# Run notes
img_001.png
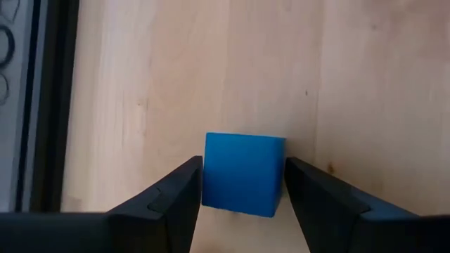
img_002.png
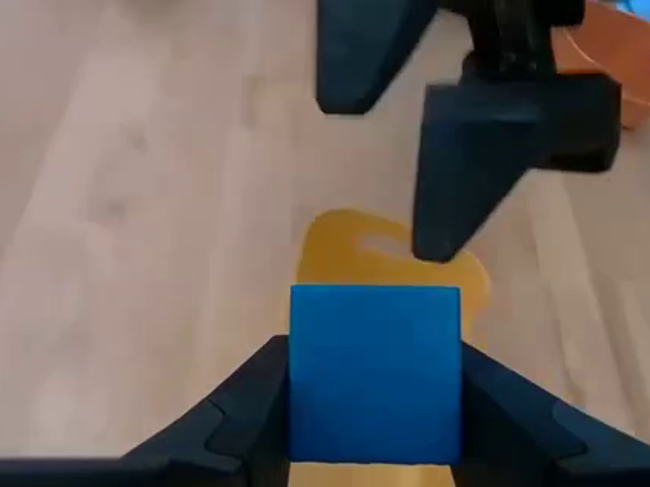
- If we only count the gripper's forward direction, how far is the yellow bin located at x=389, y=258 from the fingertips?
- 16.1 centimetres
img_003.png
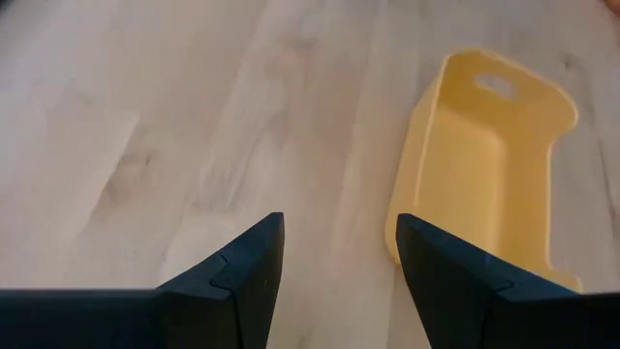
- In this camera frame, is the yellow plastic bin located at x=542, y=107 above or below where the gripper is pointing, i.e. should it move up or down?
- Up
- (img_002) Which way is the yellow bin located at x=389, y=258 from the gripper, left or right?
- Right
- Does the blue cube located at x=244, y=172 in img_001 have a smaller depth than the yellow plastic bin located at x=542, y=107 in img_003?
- Yes
